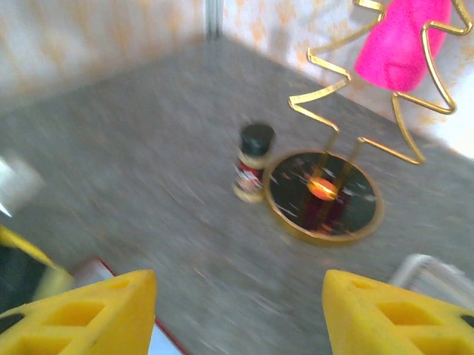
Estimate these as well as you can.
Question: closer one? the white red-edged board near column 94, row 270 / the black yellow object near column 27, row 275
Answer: the black yellow object

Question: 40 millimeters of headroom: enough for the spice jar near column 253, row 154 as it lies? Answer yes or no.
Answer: no

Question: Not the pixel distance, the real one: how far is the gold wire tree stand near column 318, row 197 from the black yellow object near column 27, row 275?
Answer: roughly 314 millimeters

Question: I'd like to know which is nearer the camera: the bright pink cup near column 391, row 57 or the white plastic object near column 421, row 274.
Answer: the white plastic object

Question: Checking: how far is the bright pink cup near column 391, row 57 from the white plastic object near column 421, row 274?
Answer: roughly 234 millimeters

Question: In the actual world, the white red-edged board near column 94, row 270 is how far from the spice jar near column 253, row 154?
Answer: roughly 215 millimeters

